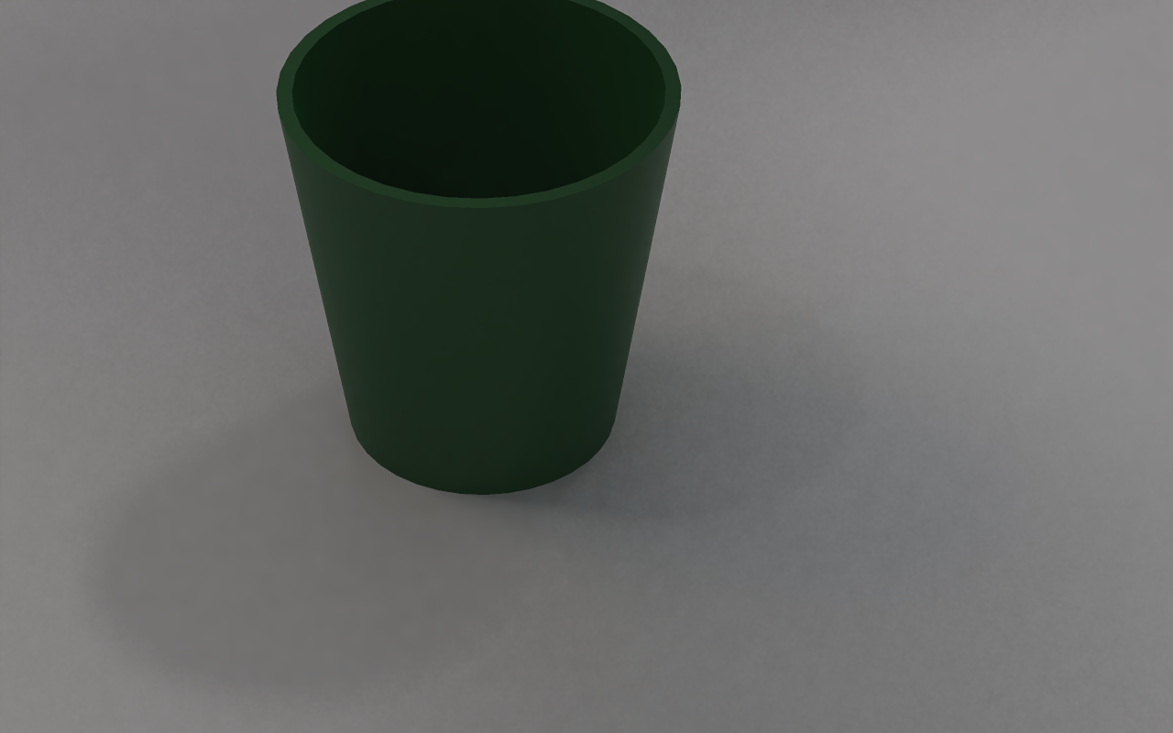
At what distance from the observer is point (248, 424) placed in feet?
2.531

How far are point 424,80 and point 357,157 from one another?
0.068ft

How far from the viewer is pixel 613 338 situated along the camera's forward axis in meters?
0.742

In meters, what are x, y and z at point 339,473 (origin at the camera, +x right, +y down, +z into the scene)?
(-0.049, 0.021, 0.760)

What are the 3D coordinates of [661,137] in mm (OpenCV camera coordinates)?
(14, -43, 715)

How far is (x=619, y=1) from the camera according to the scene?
89.5cm

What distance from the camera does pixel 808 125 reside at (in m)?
0.856

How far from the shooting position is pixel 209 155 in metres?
0.845

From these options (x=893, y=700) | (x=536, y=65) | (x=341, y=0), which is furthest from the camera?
(x=341, y=0)

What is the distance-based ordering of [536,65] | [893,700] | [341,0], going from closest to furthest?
[893,700] → [536,65] → [341,0]

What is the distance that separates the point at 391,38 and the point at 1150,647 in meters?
0.190

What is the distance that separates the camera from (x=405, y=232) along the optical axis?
0.705 metres

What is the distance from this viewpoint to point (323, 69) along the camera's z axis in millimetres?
744

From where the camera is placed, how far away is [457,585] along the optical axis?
73.3 centimetres

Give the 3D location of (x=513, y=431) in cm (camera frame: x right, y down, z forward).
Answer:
(-1.4, 1.3, 74.2)

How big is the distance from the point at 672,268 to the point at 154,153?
121 mm

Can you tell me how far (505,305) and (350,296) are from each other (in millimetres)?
32

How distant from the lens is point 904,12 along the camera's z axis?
893 millimetres

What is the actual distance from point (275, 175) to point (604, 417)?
0.120m

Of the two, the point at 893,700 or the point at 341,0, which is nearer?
the point at 893,700

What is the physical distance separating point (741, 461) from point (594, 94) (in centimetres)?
7.9

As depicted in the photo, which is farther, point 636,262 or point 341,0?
point 341,0
